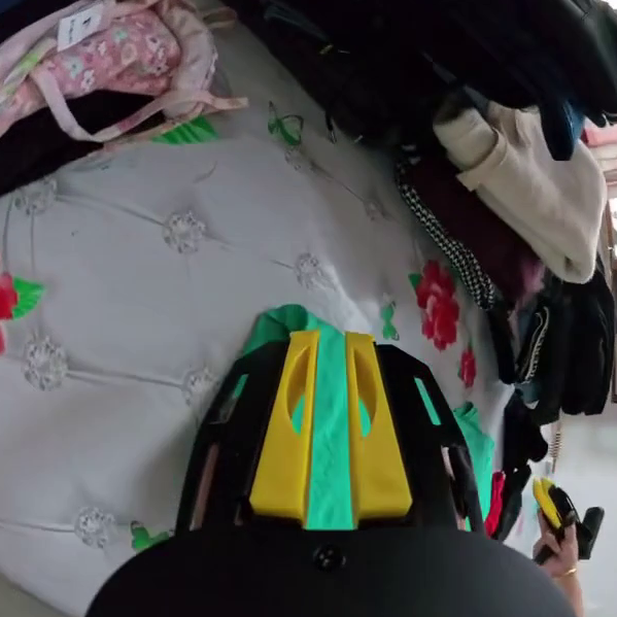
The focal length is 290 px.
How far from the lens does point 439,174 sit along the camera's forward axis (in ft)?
1.083

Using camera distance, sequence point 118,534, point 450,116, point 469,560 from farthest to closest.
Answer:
point 450,116 > point 118,534 > point 469,560

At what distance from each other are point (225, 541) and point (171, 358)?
0.182m

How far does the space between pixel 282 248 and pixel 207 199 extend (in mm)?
82

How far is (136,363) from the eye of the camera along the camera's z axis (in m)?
0.190

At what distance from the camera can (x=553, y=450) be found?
135.1 cm

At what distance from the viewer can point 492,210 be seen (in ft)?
1.065

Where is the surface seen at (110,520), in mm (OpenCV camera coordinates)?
(-156, 153, 154)

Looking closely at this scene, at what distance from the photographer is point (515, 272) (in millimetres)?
351

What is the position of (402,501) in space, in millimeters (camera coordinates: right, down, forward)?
(21, 45, 56)

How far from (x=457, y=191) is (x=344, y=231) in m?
0.163

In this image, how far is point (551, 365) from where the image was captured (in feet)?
1.371

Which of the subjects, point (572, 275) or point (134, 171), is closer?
point (134, 171)

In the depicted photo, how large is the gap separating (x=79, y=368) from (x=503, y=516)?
97.4 centimetres

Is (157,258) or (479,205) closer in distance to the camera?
(157,258)

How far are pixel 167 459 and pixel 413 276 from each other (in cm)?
37.3

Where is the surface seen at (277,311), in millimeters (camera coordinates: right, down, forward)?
(-28, 3, 260)

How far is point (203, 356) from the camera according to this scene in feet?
0.722

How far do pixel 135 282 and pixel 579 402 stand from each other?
0.735 meters

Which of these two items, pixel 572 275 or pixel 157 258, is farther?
pixel 572 275

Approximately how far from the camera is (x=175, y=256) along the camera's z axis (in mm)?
214

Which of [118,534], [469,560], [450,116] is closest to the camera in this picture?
[469,560]

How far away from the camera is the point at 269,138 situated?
0.892ft
